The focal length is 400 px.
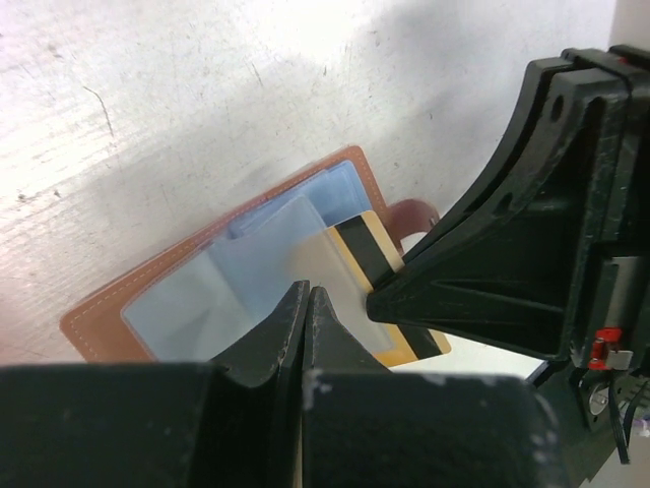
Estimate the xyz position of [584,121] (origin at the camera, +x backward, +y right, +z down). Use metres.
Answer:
(-0.109, 0.072, -0.035)

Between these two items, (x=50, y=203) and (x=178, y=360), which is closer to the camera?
(x=50, y=203)

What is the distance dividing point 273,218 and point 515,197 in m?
0.11

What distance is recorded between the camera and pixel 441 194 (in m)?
0.25

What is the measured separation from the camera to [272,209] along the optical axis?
195 mm

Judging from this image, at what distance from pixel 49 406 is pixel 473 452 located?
0.109ft

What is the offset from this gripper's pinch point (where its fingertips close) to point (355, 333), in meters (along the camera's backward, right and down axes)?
(-0.050, 0.021, 0.025)

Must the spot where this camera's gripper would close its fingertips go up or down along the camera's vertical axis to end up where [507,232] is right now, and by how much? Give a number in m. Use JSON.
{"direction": "up", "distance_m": 0.023}

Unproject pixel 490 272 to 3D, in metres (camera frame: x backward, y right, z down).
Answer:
(-0.152, 0.064, 0.009)

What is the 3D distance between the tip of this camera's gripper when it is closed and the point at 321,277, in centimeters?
4.0

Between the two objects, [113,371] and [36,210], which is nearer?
[113,371]

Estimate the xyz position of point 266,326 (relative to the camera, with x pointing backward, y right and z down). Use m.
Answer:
(-0.100, -0.014, 0.020)

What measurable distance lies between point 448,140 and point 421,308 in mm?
121

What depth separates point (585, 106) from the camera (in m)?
0.10

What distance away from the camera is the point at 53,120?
0.15 metres

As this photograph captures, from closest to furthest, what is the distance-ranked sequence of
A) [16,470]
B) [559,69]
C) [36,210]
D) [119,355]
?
[16,470] < [559,69] < [36,210] < [119,355]

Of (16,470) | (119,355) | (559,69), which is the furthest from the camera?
(119,355)

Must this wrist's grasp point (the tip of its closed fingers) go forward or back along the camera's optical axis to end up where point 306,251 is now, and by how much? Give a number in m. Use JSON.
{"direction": "forward", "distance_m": 0.039}

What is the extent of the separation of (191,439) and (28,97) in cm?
16.8

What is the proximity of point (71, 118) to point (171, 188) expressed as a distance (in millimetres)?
45

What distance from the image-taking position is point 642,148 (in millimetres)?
117

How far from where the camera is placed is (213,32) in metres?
0.17

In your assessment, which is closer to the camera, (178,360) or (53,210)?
(53,210)

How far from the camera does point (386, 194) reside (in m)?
0.23

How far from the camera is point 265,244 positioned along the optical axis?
0.19 m

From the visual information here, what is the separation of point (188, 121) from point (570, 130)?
5.69 inches

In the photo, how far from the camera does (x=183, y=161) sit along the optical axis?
175 millimetres
